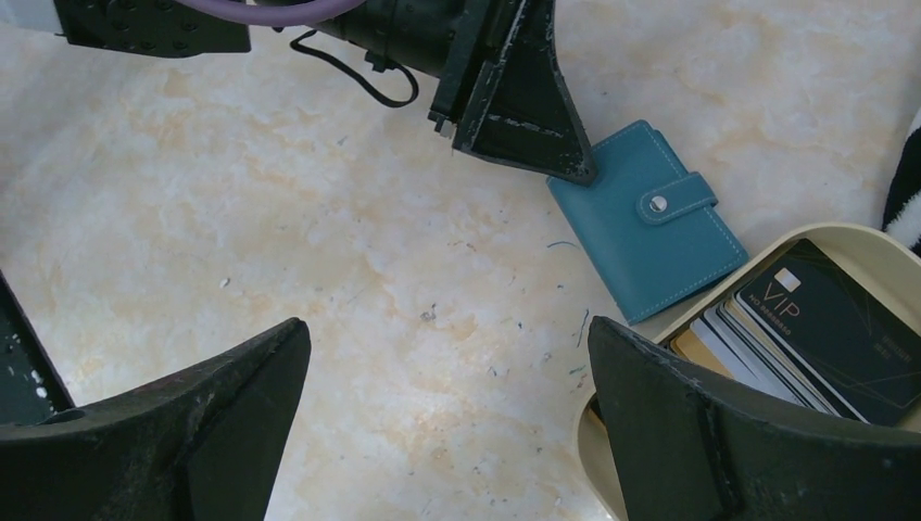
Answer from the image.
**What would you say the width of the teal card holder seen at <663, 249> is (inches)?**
3.1 inches.

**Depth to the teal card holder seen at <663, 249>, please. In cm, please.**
26.8 centimetres.

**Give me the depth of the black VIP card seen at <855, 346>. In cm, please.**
22.5 centimetres.

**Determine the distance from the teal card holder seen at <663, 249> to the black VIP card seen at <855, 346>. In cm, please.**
10.0 centimetres.

